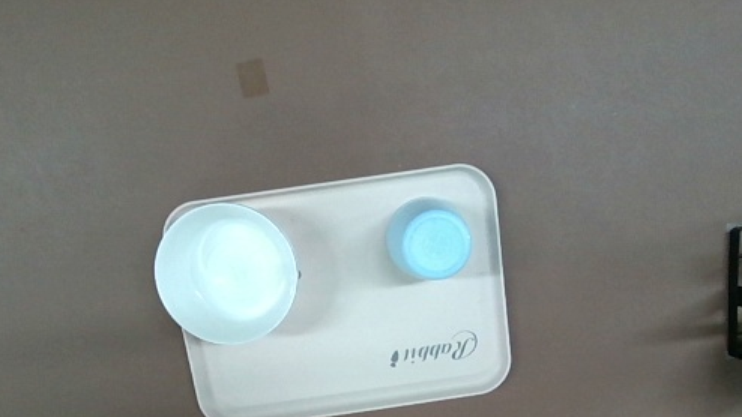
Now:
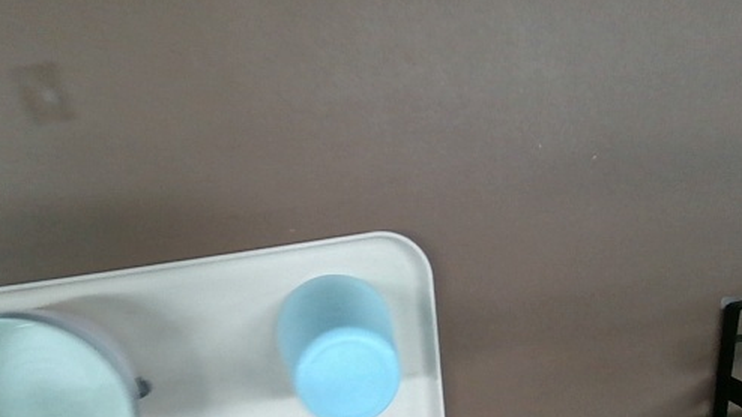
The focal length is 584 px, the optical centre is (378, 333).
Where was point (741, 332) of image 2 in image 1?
out of view
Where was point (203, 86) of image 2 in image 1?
[346, 71]
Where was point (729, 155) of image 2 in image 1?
[722, 111]
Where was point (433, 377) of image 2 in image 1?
[497, 276]
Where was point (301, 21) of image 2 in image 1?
[409, 28]
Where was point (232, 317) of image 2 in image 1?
[357, 225]
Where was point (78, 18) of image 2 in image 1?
[275, 32]
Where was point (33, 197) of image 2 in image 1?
[239, 142]
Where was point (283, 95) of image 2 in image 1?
[396, 75]
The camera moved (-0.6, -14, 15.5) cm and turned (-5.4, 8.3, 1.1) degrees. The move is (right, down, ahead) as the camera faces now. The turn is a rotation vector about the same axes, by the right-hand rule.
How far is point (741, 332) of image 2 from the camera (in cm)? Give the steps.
Same point in image 1: out of view, so can't triangulate
Depth by eye ≈ 44.4 cm
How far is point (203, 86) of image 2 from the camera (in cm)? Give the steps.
Same point in image 1: (346, 71)
Lens distortion: small
With the camera's turn undone = (346, 71) rotated by (5.4, -8.3, -1.1) degrees = (250, -3)
Disparity in y = -3 - 86 = -89 px
Pixels from centre = -3 - 333 = -336 px
Depth = (focal length × move down - pixels from centre × move ahead) / disparity = (584 × (-14) - (-336) × 15.5) / (-89) = (-8176 - (-5208)) / (-89) = -2968 / (-89) = 33.3 cm
